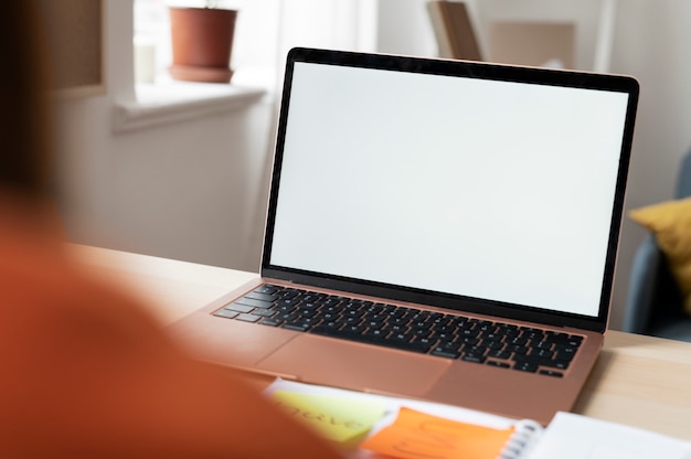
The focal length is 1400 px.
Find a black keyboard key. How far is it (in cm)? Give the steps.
Location: (372, 339)
Endpoints: (310, 330), (428, 349)
Span in the image = √((428 - 310)² + (349 - 330)²) = 120 px
True span ≈ 8.9 cm
Depth = focal length · true span / span in the image = 1400 · 8.9 / 120 = 103.8 cm
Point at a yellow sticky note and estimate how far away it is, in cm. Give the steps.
Location: (332, 415)
Endpoints: (272, 397), (374, 423)
Span in the image = √((374 - 272)² + (423 - 397)²) = 105 px
True span ≈ 6.9 cm
Depth = focal length · true span / span in the image = 1400 · 6.9 / 105 = 92.0 cm
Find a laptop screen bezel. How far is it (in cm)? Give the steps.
Location: (476, 74)
Endpoints: (274, 163), (622, 200)
Span in the image = √((622 - 274)² + (200 - 163)²) = 350 px
True span ≈ 28.7 cm
Depth = focal length · true span / span in the image = 1400 · 28.7 / 350 = 114.8 cm
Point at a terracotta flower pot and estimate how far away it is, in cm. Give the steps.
Location: (202, 43)
Endpoints: (201, 8), (202, 81)
Span in the image = √((202 - 201)² + (81 - 8)²) = 73 px
True span ≈ 12.4 cm
Depth = focal length · true span / span in the image = 1400 · 12.4 / 73 = 237.8 cm
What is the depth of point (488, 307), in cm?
113.5
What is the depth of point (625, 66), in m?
2.969
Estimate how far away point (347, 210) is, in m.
1.182
